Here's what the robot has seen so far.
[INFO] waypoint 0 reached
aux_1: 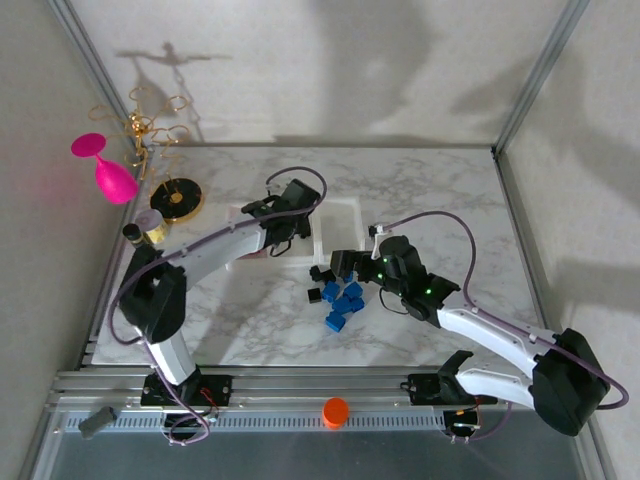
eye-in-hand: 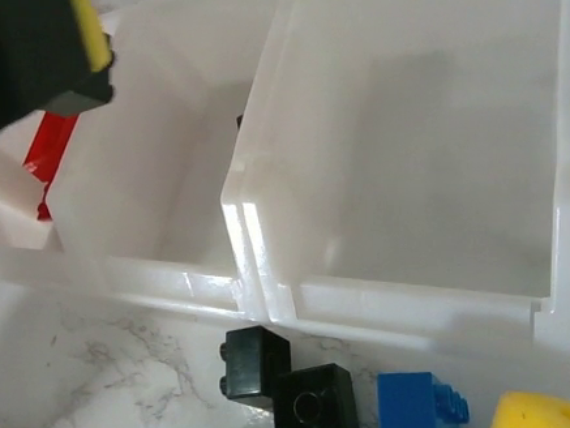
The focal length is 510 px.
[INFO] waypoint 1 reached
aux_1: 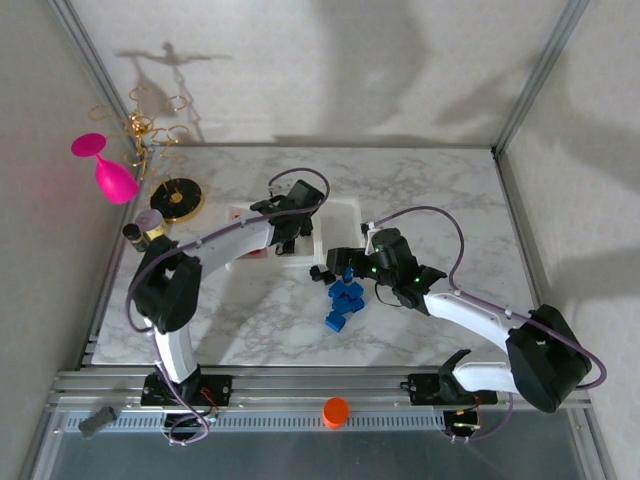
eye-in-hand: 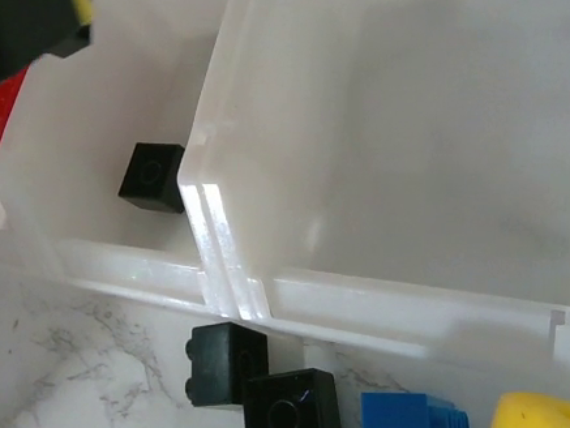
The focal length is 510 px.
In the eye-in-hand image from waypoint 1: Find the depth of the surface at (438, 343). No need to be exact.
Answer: Around 16 centimetres.
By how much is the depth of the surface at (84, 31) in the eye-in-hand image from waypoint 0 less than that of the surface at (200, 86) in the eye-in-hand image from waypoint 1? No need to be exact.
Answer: 13 centimetres.
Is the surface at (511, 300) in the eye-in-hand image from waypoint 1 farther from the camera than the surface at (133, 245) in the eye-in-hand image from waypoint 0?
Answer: No.
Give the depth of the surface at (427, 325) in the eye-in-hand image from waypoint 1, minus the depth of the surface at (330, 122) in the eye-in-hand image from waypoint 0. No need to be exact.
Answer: -10 centimetres.
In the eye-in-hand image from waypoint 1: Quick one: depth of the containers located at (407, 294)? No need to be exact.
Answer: Around 16 centimetres.
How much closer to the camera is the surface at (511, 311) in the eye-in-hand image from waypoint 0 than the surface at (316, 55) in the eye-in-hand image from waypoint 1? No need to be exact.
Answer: 4 centimetres.
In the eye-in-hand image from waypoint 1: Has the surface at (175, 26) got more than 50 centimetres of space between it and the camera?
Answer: No.
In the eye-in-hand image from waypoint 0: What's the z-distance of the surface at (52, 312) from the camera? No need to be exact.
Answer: Around 35 centimetres.
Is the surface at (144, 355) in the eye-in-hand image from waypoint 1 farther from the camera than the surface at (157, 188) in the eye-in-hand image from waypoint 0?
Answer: No.
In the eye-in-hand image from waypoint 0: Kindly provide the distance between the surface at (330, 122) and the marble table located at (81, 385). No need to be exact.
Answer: Around 22 centimetres.
